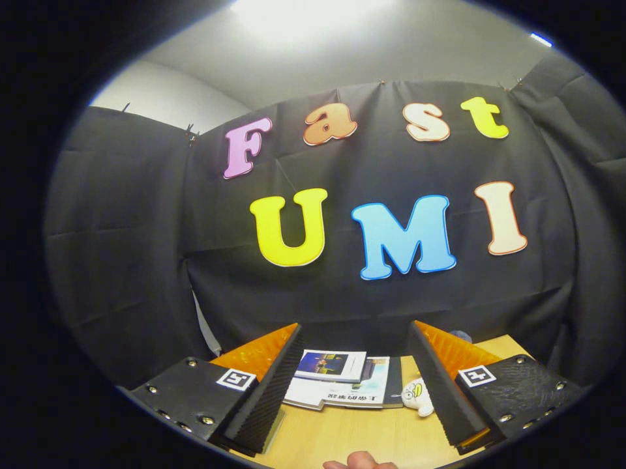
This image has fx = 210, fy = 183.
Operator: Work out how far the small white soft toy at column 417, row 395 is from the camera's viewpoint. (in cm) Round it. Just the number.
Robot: 33
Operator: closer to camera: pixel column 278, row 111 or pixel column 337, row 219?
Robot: pixel column 337, row 219
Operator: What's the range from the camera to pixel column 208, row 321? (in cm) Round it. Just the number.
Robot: 103
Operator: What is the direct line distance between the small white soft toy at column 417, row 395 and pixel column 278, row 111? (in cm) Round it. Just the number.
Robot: 144
